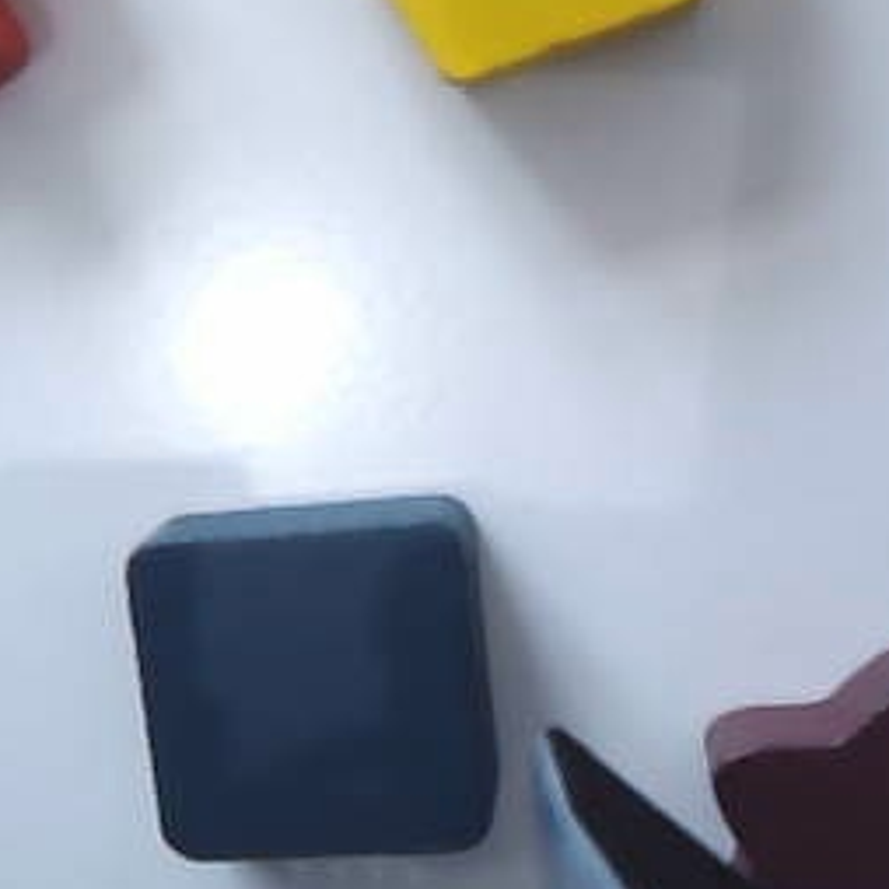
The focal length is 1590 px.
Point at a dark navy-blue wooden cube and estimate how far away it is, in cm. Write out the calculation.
Position in the image: (313, 645)
Endpoints: (298, 510), (327, 851)
Apparent size = sqrt((327 - 298)**2 + (851 - 510)**2) = 342 px
Actual size ~ 3.4 cm
Distance = focal length * actual size / apparent size = 1590 * 3.4 / 342 = 15.8 cm
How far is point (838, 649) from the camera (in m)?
0.157
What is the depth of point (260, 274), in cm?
16.1
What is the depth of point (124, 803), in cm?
17.5
